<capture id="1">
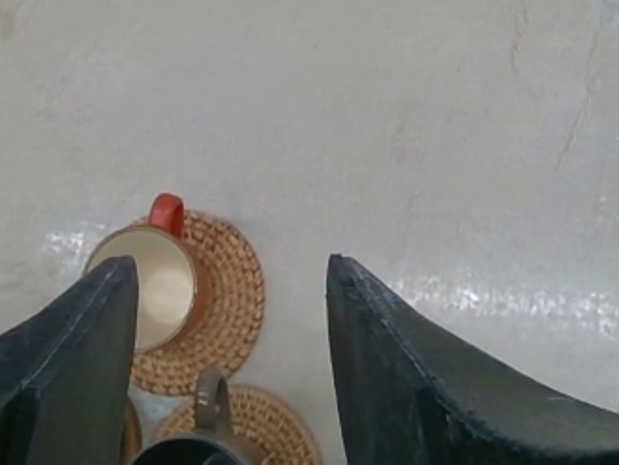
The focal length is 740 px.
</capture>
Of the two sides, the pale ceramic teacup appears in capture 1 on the left.
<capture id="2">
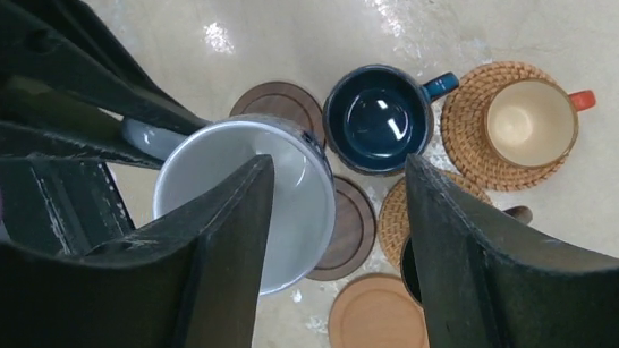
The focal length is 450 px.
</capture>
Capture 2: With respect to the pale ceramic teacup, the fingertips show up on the left side of the frame.
